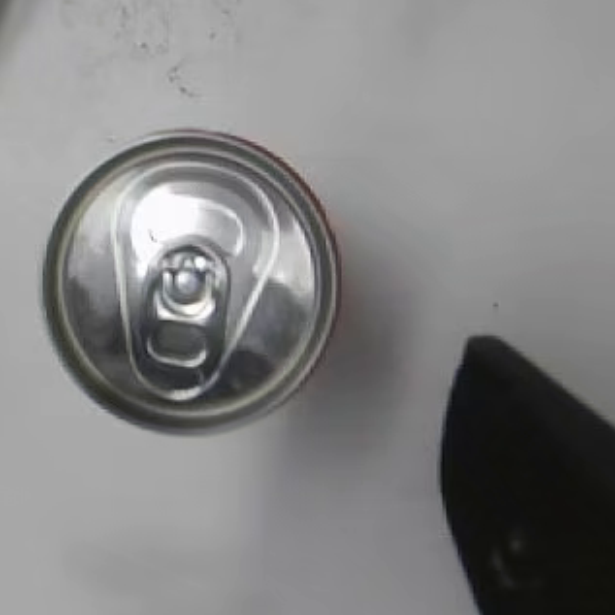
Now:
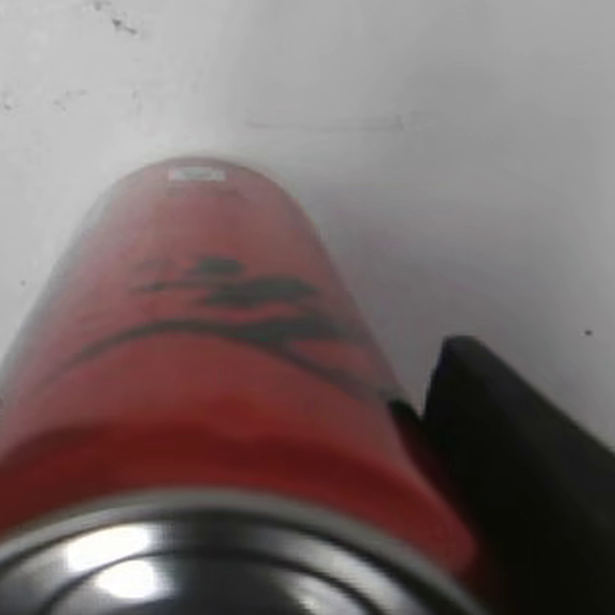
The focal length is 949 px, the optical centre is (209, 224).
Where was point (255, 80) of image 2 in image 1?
[267, 127]
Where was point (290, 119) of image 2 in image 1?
[289, 152]
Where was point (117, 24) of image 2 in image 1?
[182, 90]
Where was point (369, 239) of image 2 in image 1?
[341, 233]
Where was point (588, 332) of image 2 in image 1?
[494, 304]
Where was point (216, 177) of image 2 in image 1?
hidden
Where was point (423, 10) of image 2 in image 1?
[375, 85]
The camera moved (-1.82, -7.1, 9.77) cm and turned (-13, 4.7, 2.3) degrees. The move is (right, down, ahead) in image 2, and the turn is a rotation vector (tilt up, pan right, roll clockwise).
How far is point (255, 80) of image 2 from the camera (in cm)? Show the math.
Match in image 1: (267, 127)
Lens distortion: small
Without the rotation = (267, 127) rotated by (13, -4.7, -2.3) degrees = (181, -100)
Shift in y = -100 - 80 = -180 px
Pixels from centre = -100 - 224 = -324 px
Depth = (focal length * move down - pixels from centre * move ahead) / shift = (949 * (-7.1) - (-324) * 9.77) / (-180) = (-6737.9 - (-3165.48)) / (-180) = -3572.42 / (-180) = 19.8 cm
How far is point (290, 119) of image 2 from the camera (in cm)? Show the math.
Match in image 1: (289, 152)
Lens distortion: small
Without the rotation = (289, 152) rotated by (13, -4.7, -2.3) degrees = (205, -73)
Shift in y = -73 - 119 = -192 px
Pixels from centre = -73 - 224 = -297 px
Depth = (focal length * move down - pixels from centre * move ahead) / shift = (949 * (-7.1) - (-297) * 9.77) / (-192) = (-6737.9 - (-2901.69)) / (-192) = -3836.21 / (-192) = 20.0 cm
